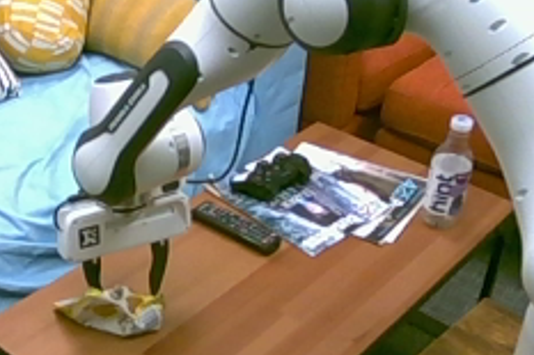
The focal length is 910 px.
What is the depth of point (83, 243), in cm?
126.7
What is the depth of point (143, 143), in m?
1.05
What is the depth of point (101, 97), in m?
1.19
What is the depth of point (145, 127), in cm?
103.4
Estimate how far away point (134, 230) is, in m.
1.30
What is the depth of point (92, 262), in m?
1.29
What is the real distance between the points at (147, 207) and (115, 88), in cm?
19.4
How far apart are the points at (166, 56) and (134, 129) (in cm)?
9.9
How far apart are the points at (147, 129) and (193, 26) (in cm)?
12.7
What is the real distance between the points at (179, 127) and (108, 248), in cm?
23.1
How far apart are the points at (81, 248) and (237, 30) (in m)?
0.43
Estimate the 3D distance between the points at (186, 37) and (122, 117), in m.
0.12
